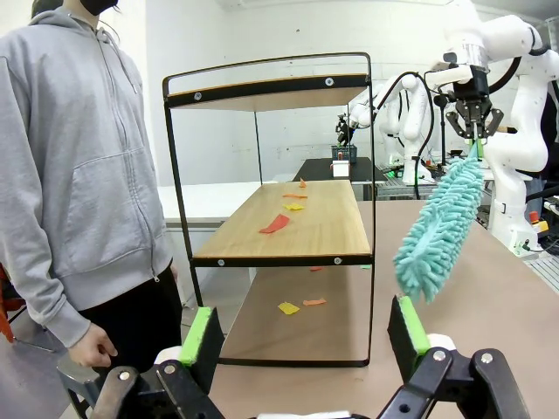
The camera sees the shelf at (302, 222) at a depth of 428 mm.
The camera sees the spot at pixel (347, 202) at a depth of 502 mm.
The camera sees the spot at pixel (55, 137) at a depth of 410 mm.
